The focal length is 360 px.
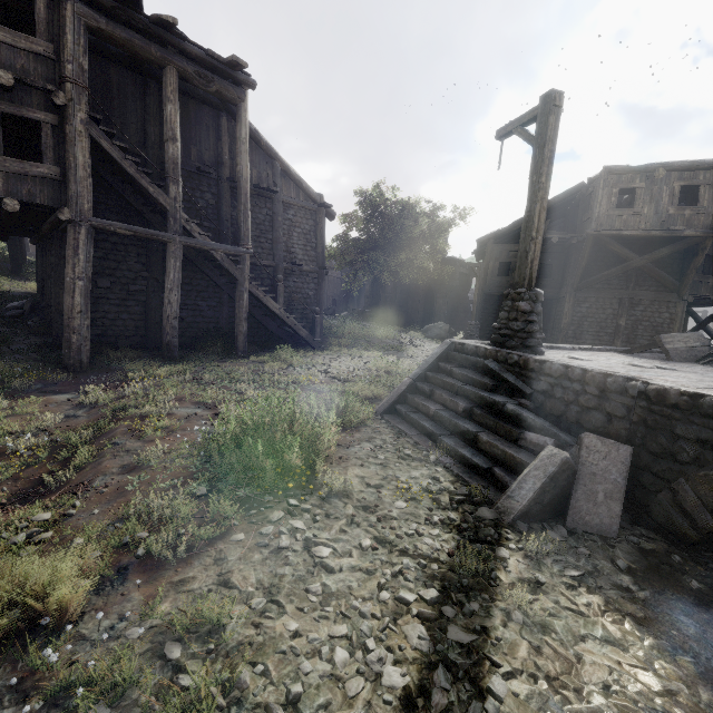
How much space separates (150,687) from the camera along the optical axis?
1.96 metres

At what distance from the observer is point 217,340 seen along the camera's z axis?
13055mm

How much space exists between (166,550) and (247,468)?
65.6 inches

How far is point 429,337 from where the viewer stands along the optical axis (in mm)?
23031

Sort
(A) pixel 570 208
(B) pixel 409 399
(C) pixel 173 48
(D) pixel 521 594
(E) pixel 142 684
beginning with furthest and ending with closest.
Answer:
(A) pixel 570 208 > (C) pixel 173 48 > (B) pixel 409 399 > (D) pixel 521 594 > (E) pixel 142 684

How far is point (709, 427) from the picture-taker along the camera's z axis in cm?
355

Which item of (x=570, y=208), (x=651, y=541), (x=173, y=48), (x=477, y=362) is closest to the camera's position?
(x=651, y=541)

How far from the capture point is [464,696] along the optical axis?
2.11 metres

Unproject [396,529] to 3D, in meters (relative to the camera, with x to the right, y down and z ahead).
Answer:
(0.40, 1.77, 3.63)

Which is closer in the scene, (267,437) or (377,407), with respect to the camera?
(267,437)

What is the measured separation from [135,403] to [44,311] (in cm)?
1021

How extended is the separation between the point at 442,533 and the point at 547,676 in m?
1.43

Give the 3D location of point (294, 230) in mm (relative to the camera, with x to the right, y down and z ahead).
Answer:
(-2816, -5758, 16234)

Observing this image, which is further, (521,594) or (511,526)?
(511,526)

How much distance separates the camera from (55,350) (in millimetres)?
10656

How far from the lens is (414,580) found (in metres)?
2.97

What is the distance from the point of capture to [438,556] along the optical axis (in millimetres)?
3293

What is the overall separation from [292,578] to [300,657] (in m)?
0.66

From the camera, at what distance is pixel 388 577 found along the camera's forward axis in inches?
116

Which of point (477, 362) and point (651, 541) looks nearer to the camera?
point (651, 541)

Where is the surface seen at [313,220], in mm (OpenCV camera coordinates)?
(-2055, -6538, 17078)

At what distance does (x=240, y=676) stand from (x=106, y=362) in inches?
408

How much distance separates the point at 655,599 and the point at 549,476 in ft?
4.14
